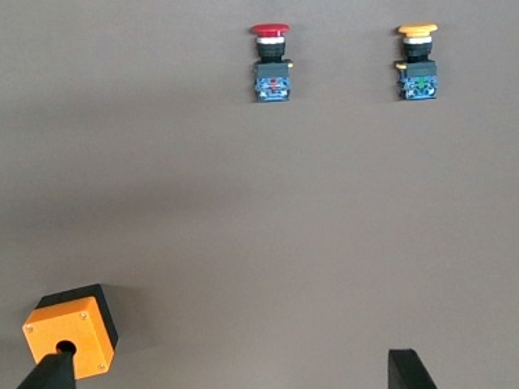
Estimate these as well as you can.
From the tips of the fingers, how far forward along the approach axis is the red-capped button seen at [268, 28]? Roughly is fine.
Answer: Estimated 39 cm.
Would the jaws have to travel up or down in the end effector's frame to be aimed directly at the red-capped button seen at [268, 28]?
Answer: It's up.
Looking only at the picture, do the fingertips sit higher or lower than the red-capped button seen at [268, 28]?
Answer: The fingertips are lower in the picture.
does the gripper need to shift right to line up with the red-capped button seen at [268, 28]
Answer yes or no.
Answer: Yes
